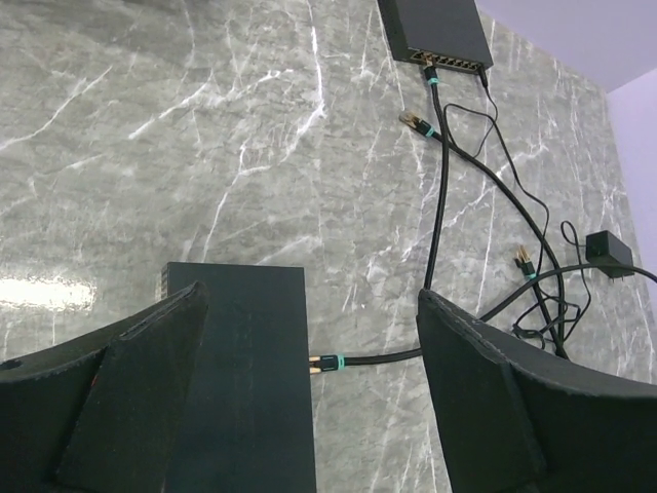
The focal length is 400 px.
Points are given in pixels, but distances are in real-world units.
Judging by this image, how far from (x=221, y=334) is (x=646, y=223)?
2.526 ft

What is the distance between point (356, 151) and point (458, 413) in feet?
1.068

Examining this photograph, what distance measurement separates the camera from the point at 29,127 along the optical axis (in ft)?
0.843

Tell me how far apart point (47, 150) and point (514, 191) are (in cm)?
50.6

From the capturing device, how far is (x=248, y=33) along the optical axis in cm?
36.4

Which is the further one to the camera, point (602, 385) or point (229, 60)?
point (229, 60)

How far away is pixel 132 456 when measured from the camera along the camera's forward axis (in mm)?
95

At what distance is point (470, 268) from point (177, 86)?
342 mm

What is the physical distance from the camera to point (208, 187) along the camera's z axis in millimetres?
311

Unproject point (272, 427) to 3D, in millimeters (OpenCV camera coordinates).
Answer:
(-37, 120, 269)

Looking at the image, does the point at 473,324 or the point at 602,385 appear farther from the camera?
the point at 473,324

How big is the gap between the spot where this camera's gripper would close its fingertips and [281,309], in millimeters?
148

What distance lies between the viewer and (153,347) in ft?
0.345

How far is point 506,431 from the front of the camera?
0.075 m

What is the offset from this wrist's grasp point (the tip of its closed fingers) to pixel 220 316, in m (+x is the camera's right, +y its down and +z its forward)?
(-0.065, 0.028, 0.119)

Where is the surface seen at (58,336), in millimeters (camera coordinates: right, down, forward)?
(-162, 53, 240)

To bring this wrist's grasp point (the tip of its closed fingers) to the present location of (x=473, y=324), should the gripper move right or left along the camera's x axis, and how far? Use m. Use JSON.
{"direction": "right", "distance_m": 0.045}

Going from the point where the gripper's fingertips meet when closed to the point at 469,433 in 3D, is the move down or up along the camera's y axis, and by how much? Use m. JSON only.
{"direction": "down", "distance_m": 0.026}

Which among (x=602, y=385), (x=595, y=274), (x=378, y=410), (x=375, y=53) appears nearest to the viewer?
(x=602, y=385)

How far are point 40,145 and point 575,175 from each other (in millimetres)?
685

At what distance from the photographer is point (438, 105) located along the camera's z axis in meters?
0.450

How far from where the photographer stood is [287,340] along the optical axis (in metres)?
0.289

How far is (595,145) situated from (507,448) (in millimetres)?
784

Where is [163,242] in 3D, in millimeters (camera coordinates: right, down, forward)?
(-116, -4, 284)

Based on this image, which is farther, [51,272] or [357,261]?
[357,261]

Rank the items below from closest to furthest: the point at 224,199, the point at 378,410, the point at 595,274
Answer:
the point at 224,199
the point at 378,410
the point at 595,274

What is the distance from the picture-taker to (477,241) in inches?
18.21
